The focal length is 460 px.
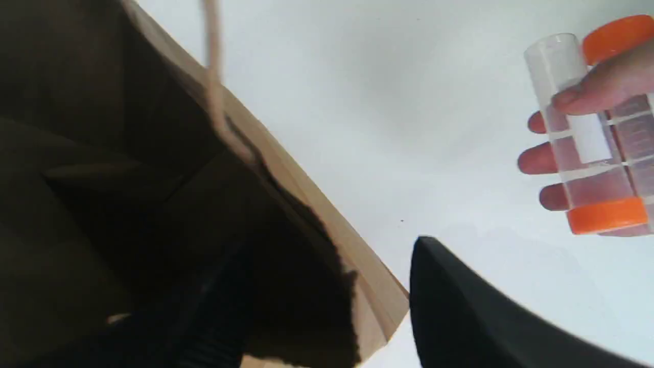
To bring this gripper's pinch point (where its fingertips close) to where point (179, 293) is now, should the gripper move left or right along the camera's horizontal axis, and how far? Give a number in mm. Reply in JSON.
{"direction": "left", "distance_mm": 28}

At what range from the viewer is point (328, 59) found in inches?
16.89

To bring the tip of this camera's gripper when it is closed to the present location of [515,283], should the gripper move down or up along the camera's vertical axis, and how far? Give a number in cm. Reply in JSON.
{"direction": "down", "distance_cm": 6.6}

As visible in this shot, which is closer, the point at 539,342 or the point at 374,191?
the point at 539,342

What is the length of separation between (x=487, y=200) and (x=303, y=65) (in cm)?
20.1

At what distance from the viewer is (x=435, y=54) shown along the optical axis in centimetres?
41.6

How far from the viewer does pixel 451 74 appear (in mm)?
409

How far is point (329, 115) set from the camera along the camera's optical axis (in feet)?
1.365

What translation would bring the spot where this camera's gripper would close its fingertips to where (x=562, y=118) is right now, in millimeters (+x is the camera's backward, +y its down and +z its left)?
(-78, -46, -98)

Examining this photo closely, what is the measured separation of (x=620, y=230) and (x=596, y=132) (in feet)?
0.139

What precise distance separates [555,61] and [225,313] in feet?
0.581

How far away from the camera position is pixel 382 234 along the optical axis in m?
0.380

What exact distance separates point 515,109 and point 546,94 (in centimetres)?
19.6

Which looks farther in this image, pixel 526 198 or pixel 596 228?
pixel 526 198

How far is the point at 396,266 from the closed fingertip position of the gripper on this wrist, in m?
0.263

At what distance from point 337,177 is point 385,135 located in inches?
2.17

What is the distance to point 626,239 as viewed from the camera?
351 mm

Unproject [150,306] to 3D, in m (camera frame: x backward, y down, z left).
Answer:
(-0.079, 0.025, 0.031)

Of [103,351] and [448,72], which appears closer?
[103,351]

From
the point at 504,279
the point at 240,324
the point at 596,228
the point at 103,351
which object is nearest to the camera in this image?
the point at 103,351

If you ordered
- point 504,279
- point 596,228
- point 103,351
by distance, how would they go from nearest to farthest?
1. point 103,351
2. point 596,228
3. point 504,279

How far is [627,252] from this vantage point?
349mm

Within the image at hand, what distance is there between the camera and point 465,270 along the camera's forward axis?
9.6cm

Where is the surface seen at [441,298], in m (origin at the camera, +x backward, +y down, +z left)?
(-0.093, 0.028, -0.022)

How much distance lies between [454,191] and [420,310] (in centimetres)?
28.4

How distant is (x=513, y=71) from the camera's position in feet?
1.317

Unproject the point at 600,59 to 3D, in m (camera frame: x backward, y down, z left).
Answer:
(-0.199, -0.041, -0.114)
